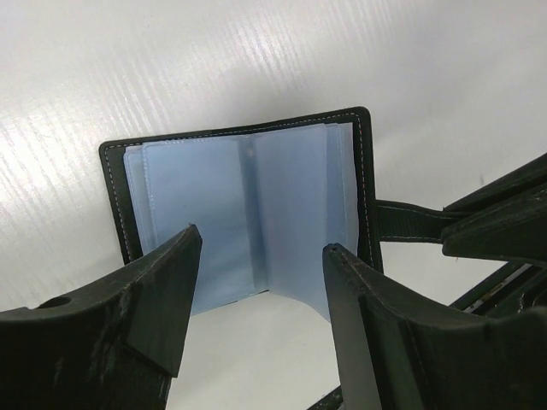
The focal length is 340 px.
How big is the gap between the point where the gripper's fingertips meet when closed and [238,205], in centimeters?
4.4

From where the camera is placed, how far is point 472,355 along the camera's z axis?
45mm

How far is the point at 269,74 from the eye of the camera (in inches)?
7.72

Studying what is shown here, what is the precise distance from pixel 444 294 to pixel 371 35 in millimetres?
208

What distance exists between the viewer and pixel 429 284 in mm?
268

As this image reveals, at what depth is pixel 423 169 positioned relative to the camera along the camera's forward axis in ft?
0.816

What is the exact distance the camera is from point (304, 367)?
0.234 metres

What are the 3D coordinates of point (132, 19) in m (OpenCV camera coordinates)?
(-0.072, -0.096, 0.167)

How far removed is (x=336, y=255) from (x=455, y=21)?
0.727 ft

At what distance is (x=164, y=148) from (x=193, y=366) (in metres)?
0.132

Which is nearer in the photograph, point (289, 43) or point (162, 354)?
point (162, 354)

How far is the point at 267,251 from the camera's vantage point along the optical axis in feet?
0.631

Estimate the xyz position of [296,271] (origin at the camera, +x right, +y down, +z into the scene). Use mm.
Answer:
(11, 33, 179)

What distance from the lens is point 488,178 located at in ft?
0.904

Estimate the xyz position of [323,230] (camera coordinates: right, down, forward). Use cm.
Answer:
(2.3, 1.0, 16.0)

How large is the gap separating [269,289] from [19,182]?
0.140 meters

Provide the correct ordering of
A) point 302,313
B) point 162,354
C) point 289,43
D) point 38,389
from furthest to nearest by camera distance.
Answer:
point 302,313 > point 289,43 > point 162,354 > point 38,389

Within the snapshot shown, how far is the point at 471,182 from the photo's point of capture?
0.269 m

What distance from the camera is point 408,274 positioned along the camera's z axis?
258 mm

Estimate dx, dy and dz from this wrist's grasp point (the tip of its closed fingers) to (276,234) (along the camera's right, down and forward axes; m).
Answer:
(0.007, -0.005, 0.034)

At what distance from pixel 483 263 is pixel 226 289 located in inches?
9.07

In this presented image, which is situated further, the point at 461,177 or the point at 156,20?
the point at 461,177

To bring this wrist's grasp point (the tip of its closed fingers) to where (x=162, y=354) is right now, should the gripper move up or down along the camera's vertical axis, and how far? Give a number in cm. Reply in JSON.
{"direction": "down", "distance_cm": 2.6}

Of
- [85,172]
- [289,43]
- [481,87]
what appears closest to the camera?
[85,172]

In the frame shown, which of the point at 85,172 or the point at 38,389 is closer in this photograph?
the point at 38,389

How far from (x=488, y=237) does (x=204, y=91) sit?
0.153 metres

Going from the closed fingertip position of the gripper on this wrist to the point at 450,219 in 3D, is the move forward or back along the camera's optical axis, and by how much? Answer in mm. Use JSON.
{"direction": "back", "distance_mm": 19}
